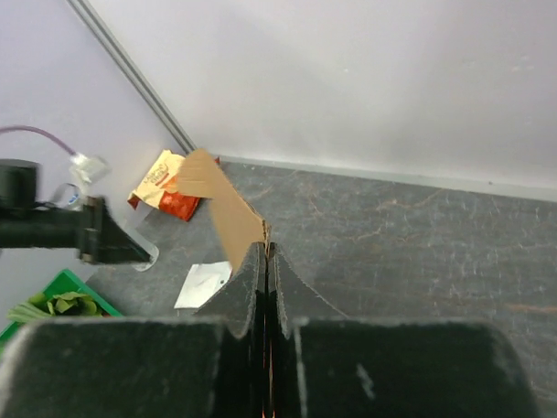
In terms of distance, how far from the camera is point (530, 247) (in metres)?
0.439

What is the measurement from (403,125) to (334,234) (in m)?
0.204

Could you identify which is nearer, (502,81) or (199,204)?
(502,81)

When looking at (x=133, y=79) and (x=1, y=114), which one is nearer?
(x=1, y=114)

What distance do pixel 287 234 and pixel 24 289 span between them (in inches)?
25.61

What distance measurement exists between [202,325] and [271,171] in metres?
0.779

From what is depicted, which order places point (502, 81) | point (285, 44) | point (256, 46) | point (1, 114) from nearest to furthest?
1. point (502, 81)
2. point (285, 44)
3. point (256, 46)
4. point (1, 114)

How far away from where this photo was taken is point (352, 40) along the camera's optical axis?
0.503 metres

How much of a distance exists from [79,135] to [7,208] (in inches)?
18.15

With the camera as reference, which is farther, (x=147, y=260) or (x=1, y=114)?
(x=1, y=114)

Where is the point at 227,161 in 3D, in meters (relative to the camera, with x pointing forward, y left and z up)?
(0.934, 0.134, 0.125)

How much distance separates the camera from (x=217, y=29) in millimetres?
637

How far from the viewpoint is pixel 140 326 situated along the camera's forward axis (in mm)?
34

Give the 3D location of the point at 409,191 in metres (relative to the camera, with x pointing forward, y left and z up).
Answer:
(0.586, -0.213, 0.028)

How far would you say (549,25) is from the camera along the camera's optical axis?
36.4cm

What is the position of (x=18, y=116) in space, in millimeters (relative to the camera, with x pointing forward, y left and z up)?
(762, 568, 202)

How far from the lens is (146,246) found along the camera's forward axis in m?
0.759

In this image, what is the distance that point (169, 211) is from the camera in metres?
0.841

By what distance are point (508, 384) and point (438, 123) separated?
0.555 metres

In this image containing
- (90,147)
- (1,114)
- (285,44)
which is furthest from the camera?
(90,147)

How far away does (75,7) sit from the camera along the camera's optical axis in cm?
79.4

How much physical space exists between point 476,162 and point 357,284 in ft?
0.836

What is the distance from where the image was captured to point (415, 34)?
1.463 ft
